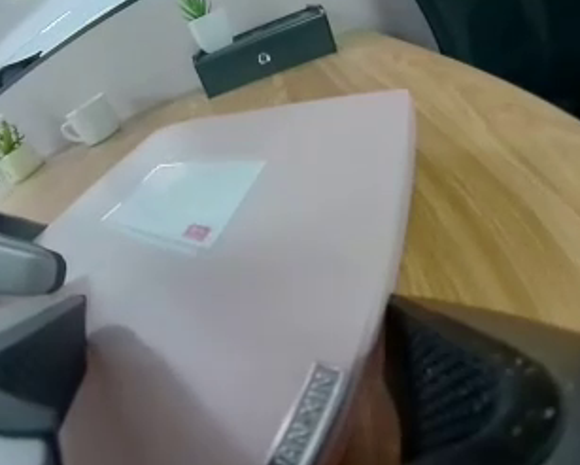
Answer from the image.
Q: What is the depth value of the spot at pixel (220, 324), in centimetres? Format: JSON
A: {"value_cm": 8.6}
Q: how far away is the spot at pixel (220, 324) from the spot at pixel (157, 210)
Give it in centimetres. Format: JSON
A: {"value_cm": 6.6}
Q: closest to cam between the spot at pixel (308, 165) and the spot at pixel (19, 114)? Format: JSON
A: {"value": "spot at pixel (308, 165)"}
